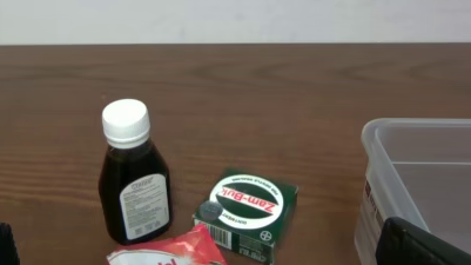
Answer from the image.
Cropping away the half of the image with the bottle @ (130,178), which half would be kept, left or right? right
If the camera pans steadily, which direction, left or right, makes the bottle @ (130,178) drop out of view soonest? right
